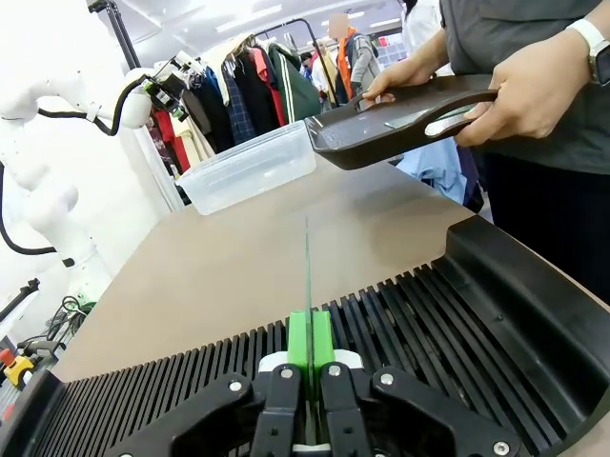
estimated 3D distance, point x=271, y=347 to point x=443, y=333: 13 cm
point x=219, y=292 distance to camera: 40 cm
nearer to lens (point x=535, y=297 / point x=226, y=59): point x=535, y=297
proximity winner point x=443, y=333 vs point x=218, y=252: point x=443, y=333
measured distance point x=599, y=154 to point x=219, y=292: 50 cm
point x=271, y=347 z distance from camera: 25 cm
